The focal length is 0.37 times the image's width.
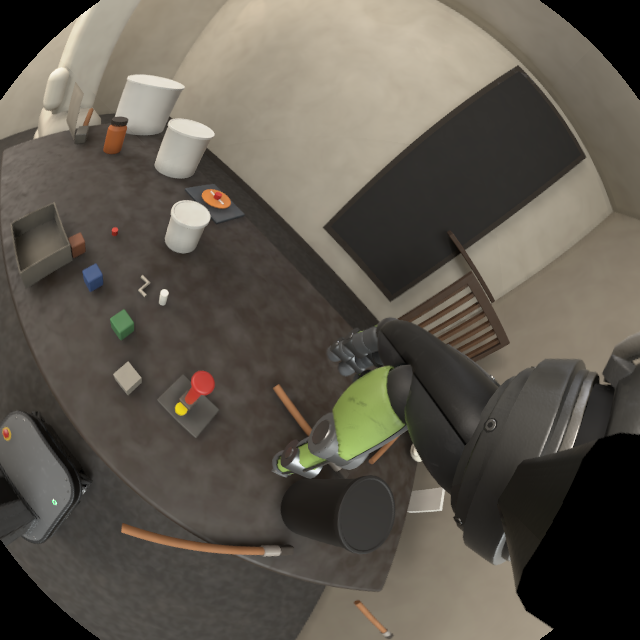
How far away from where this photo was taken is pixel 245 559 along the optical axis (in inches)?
9.09

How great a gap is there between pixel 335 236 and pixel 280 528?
211.2 cm

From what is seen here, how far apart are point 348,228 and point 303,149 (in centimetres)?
89.2

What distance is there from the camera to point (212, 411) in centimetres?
34.9

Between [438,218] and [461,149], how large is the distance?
63.5cm

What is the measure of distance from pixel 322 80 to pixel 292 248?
1733mm

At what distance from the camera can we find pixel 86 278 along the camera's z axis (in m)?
0.259

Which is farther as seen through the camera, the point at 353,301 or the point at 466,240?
the point at 353,301

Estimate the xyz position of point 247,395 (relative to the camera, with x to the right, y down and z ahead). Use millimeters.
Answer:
(-139, 144, 417)

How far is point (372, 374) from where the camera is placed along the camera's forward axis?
9.2cm

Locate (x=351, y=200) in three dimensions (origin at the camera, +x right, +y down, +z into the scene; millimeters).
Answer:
(272, -1031, 1827)

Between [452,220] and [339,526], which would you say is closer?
[339,526]

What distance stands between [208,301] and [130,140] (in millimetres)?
779

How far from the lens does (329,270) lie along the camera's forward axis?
92.30 inches

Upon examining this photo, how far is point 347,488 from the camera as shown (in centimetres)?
27.0

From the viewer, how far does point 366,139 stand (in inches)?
60.71

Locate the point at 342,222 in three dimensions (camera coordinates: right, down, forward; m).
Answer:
(0.200, -0.869, 1.955)

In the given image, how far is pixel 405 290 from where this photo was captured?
2069mm

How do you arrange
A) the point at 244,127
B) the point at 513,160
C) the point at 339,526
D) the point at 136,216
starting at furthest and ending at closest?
1. the point at 244,127
2. the point at 513,160
3. the point at 136,216
4. the point at 339,526

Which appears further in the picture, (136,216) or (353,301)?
(353,301)

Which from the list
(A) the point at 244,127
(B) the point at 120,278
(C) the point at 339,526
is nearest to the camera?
(C) the point at 339,526

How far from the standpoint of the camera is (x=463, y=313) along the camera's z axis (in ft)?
3.750

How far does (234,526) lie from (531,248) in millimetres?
2525
